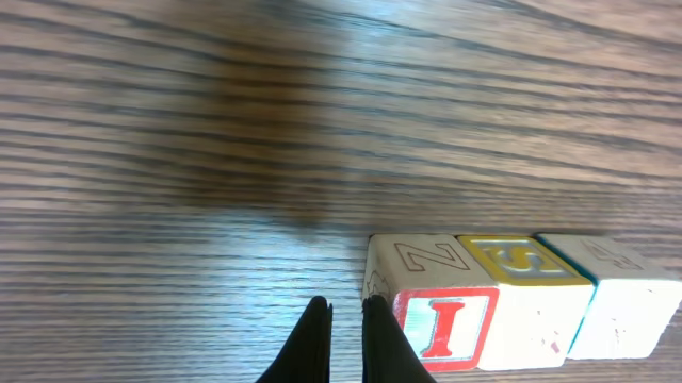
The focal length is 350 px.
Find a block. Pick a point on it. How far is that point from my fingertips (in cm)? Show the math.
Where the fingertips would meet: at (338, 314), depth ≈ 9.5 cm
Block: at (637, 293), depth ≈ 10.0 cm
Ahead = object depth - fingertip depth = 10.0 - 9.5 = 0.5 cm
Right of the fingertips ≈ 8.7 cm
Down from the fingertips ≈ -0.4 cm
Total distance = √(ahead² + right² + down²) = √(0.5² + 8.7² + (-0.4)²) = 8.7 cm
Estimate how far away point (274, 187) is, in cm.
10.5
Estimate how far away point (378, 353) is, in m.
0.064
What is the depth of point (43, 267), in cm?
10.4
